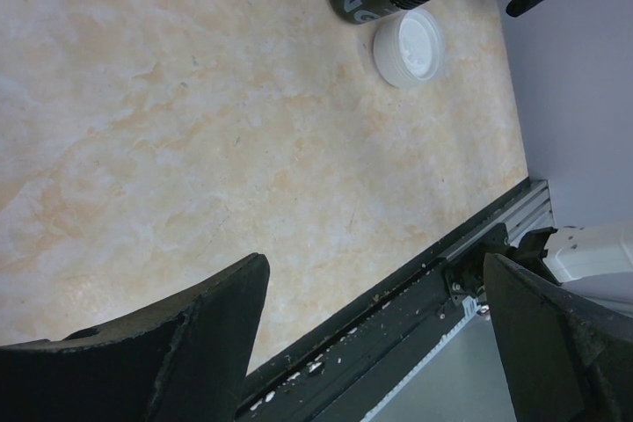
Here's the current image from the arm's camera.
In this wrist-cam shot, is the white sip lid at (407, 44) right of the fingers?
a. Yes
b. No
a.
How far is it, along the gripper's heading, from the fingertips to the white sip lid at (407, 44)?
a. 73.4 centimeters
b. 40.1 centimeters
c. 22.0 centimeters
d. 12.0 centimeters
b.
